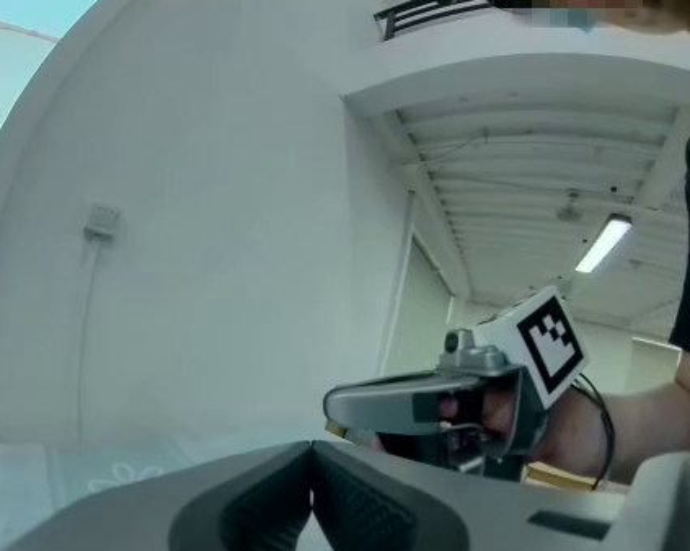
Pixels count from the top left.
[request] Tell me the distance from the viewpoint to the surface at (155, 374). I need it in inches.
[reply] 23.0
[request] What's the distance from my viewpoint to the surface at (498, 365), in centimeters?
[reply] 15.3
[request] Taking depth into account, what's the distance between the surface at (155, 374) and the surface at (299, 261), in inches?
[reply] 29.1
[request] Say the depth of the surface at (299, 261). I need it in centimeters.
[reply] 111.5
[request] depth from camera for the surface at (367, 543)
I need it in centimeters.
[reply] 5.3
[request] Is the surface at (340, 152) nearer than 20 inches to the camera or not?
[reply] No
